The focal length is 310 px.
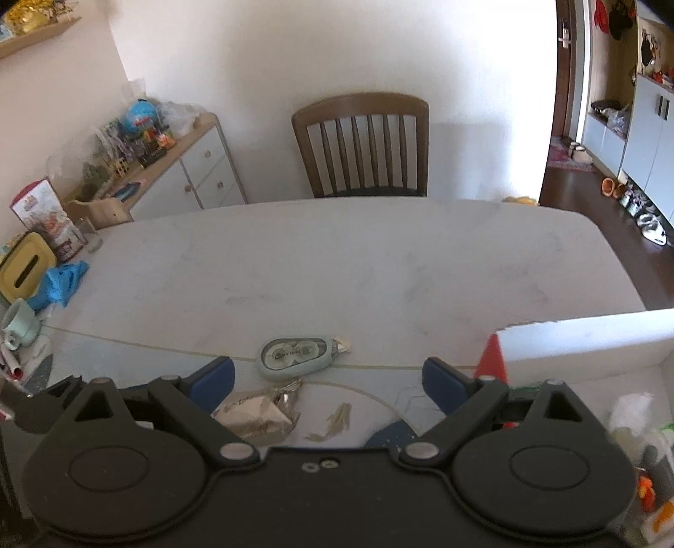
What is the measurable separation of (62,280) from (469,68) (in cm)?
126.3

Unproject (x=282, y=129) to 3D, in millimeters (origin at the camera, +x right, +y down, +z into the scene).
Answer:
(-178, -581, 1032)

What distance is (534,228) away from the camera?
1.257 feet

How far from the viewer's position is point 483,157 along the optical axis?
100.3 centimetres

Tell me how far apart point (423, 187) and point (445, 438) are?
1093 millimetres

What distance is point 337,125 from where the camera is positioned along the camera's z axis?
3.097ft

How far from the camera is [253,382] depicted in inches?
12.19

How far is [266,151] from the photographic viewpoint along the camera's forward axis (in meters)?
1.11

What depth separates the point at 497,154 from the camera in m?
0.98

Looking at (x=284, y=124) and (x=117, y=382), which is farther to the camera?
(x=284, y=124)

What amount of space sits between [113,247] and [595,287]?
34.24 inches

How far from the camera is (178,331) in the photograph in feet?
1.23

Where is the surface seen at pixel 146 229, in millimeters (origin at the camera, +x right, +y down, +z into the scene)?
(-391, -124, 574)

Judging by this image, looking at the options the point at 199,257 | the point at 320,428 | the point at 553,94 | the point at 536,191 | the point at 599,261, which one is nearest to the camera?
the point at 320,428

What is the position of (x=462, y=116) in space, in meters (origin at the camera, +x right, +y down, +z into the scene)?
(0.455, -0.596, 0.905)

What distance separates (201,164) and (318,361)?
0.92m

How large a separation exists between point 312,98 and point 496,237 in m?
0.85

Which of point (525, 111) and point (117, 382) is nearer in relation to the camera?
point (117, 382)

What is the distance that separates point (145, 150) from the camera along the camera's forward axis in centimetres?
84.2

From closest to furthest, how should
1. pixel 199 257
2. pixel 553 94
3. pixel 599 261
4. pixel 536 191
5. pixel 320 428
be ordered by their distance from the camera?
pixel 320 428 < pixel 599 261 < pixel 199 257 < pixel 553 94 < pixel 536 191

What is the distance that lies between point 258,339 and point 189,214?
0.36m

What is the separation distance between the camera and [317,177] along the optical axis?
1.06m
